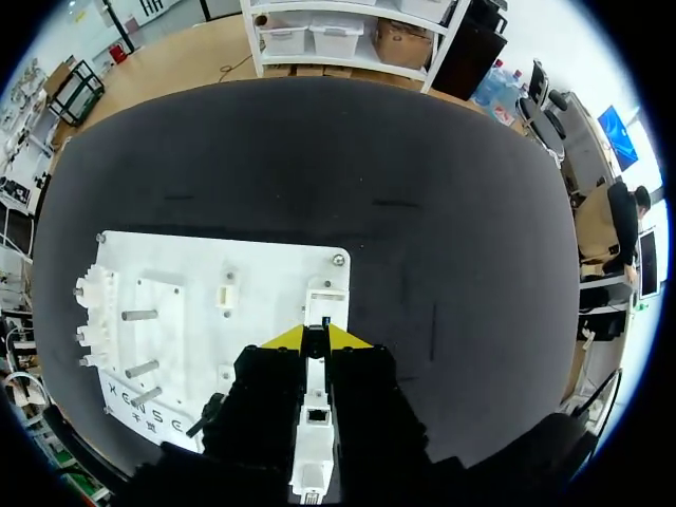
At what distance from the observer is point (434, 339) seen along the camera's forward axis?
0.568ft

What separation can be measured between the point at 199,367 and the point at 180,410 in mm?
66

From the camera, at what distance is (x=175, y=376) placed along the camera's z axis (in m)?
0.143

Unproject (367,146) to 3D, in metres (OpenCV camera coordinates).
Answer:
(0.042, -0.102, 0.208)

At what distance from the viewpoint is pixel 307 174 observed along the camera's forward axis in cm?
19.9

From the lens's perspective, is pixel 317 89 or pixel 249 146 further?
pixel 317 89

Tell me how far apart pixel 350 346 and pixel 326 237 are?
112 millimetres

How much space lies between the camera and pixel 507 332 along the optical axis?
176 millimetres

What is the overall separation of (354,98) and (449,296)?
24.0cm

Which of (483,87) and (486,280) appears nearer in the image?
(486,280)

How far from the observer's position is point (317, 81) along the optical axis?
0.227m

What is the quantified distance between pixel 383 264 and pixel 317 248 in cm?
5.8

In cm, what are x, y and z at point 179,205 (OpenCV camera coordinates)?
(-14.8, -4.2, 18.8)

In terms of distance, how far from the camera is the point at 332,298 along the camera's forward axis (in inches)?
5.90

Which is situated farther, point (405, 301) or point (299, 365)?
point (405, 301)

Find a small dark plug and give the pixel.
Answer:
(324,322)

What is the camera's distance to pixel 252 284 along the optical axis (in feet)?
0.553

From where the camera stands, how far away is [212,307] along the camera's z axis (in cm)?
16.3
